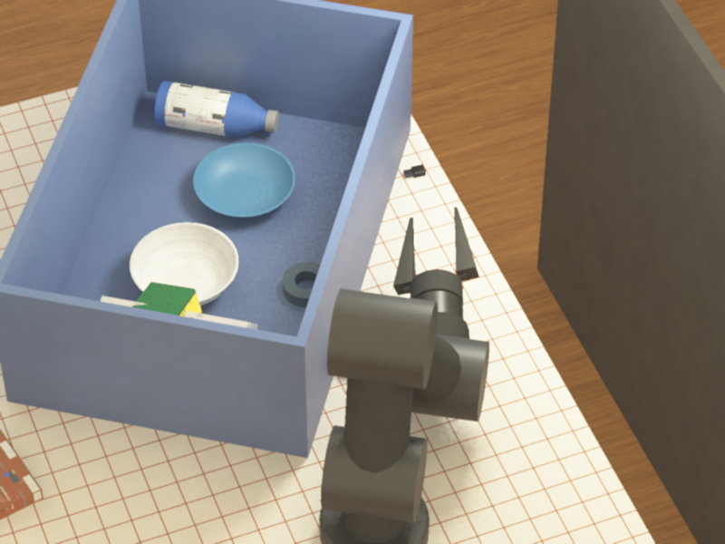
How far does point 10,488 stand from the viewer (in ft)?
9.893

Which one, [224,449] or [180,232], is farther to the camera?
[180,232]

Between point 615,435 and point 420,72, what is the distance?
91.7cm

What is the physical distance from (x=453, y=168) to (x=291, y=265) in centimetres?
117.2

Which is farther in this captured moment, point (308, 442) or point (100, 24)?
point (100, 24)

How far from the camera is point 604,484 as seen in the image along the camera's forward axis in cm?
304.2

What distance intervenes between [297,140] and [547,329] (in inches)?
34.39

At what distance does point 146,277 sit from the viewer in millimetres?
3250

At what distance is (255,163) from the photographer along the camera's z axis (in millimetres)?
3395

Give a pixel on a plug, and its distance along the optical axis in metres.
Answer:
[415,171], 3.389 metres

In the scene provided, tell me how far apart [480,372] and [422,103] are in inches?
63.49

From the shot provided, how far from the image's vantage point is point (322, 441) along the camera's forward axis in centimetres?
308.8

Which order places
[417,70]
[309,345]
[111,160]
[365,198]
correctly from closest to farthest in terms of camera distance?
[309,345] < [365,198] < [111,160] < [417,70]

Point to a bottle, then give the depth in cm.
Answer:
(211, 111), 340.3 cm

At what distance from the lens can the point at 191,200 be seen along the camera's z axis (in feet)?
11.031

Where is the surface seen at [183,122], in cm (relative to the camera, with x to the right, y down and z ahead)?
(-25.2, -21.0, 342.0)

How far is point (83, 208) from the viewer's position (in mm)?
3282

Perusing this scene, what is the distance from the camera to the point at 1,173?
3402mm

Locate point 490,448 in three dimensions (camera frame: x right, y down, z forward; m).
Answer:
(0.163, 0.224, 3.080)
